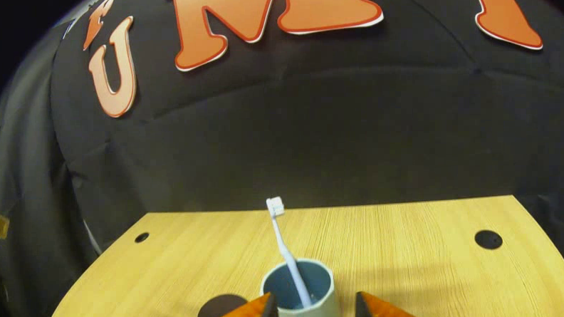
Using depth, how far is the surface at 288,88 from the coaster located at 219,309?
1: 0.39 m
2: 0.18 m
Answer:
1: 0.39 m
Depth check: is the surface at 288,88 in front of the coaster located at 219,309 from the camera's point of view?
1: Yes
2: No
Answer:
2: No
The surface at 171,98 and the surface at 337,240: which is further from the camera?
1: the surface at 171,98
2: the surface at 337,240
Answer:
1: the surface at 171,98
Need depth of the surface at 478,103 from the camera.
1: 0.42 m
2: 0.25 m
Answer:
2: 0.25 m
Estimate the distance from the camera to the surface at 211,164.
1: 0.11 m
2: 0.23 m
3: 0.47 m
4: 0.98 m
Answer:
3: 0.47 m
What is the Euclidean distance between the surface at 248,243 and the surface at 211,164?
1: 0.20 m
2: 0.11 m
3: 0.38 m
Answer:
1: 0.20 m
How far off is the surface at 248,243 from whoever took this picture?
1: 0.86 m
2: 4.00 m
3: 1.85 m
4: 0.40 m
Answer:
4: 0.40 m
